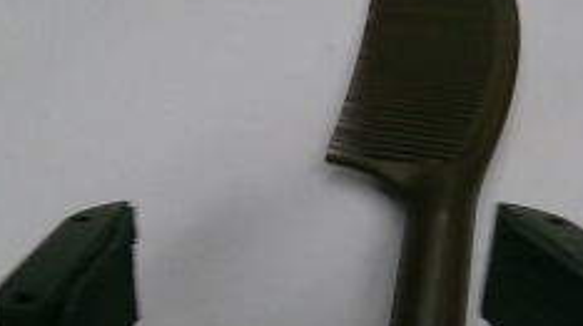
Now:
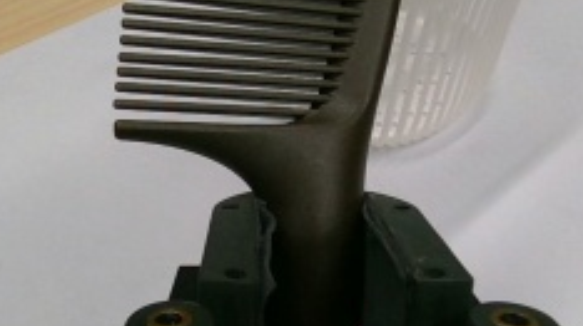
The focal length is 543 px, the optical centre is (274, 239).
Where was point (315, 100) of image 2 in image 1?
moved
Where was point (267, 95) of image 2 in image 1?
moved
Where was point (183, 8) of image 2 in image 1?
moved
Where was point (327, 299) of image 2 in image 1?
moved
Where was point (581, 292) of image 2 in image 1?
out of view
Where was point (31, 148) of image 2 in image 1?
out of view
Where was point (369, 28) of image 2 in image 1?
moved
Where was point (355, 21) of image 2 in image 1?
moved
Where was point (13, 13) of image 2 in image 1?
out of view
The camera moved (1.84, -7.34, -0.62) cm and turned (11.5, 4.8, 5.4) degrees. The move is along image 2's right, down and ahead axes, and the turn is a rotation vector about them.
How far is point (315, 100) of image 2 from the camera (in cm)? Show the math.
Match in image 1: it moved, so can't triangulate
Depth ~ 9.5 cm
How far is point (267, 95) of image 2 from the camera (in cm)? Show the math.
Match in image 1: it moved, so can't triangulate
Depth ~ 9.5 cm
